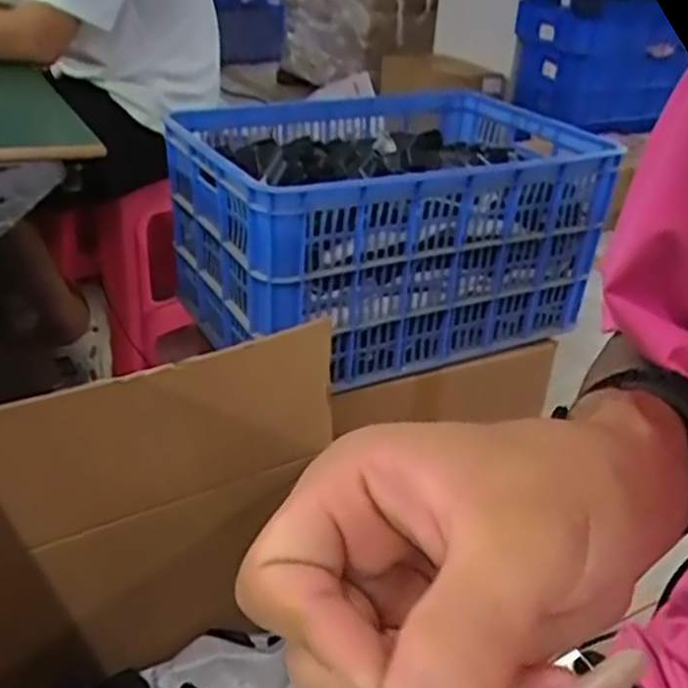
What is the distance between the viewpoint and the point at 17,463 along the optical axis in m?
0.693

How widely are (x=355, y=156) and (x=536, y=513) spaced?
3.137 feet

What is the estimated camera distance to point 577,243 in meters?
1.082

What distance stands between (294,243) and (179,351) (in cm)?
94.7

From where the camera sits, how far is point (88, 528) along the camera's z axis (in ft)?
2.503

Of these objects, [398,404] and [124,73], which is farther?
[124,73]

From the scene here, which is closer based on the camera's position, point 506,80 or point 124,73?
point 124,73

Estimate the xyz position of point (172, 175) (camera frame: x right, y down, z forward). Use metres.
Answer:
(-0.240, -0.236, 1.026)

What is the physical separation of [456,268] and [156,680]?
2.079ft

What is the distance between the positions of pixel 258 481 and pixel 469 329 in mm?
394

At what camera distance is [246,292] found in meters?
0.916

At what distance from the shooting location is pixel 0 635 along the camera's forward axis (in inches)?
29.47

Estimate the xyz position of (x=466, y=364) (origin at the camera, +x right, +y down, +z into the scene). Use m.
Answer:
(0.177, 0.029, 1.058)

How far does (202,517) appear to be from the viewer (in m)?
0.822

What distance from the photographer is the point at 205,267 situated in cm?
103.8

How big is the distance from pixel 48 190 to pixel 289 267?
11.20 inches

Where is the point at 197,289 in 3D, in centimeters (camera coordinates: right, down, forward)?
(-21.9, -8.2, 109.3)

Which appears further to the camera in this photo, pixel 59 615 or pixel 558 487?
pixel 59 615

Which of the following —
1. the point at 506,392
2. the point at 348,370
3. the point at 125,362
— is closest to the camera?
the point at 348,370

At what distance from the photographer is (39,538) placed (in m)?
0.740

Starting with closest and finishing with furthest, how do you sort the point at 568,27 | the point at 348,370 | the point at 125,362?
the point at 348,370
the point at 125,362
the point at 568,27

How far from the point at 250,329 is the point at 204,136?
0.305 metres

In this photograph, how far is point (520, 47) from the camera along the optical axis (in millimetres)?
2698
